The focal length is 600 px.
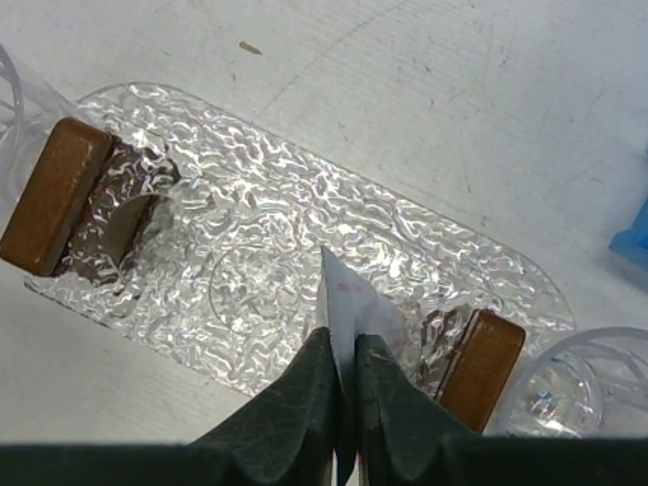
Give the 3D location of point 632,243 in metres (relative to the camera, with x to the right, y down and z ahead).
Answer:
(0.130, 0.000, 0.244)

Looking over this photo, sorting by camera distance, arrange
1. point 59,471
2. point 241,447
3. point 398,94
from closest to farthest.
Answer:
point 59,471, point 241,447, point 398,94

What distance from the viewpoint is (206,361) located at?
298 mm

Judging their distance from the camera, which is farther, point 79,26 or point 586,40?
point 79,26

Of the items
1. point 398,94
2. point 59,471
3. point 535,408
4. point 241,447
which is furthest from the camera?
point 398,94

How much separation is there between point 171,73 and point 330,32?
8.3 cm

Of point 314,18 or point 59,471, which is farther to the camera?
point 314,18

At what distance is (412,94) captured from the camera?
11.82 inches

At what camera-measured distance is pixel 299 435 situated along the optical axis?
0.268 feet

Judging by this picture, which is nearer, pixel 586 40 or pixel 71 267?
pixel 71 267

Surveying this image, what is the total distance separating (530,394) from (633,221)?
0.327 ft

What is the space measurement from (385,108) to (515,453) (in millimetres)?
281

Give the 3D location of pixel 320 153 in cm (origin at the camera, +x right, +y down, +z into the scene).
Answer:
(-0.1, -4.4, 30.2)

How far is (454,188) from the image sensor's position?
0.968 feet

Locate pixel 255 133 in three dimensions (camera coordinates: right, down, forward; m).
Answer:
(-0.034, -0.054, 0.303)

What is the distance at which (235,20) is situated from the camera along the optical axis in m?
0.310

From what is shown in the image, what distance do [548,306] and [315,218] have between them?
12.3cm

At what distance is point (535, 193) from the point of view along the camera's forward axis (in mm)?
292

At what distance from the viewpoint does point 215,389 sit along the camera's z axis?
0.973 ft

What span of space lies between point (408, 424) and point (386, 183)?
22.1 cm

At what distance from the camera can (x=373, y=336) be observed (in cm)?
13.8

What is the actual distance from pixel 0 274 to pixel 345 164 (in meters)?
0.184

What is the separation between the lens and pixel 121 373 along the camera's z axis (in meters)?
0.301
